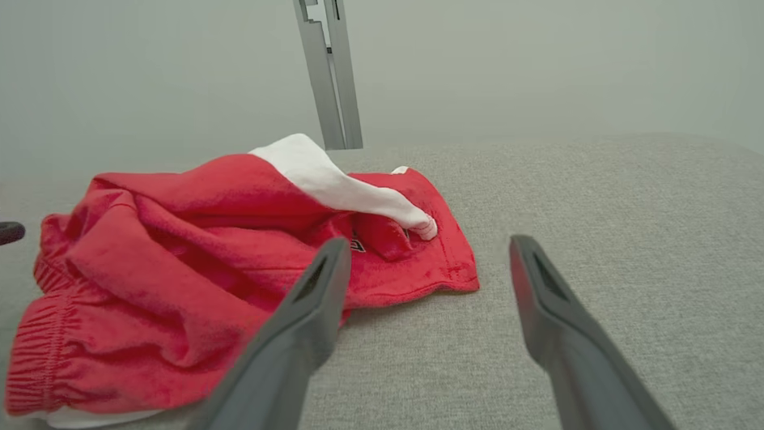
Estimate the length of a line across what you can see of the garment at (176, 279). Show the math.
Real size ≈ 25.2 cm
Endpoints: (20, 324), (445, 204)
Size in the image = √((445 − 20)² + (324 − 204)²) = 442 px
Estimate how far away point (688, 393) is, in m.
0.19
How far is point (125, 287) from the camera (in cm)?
18.0
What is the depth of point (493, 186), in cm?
35.3
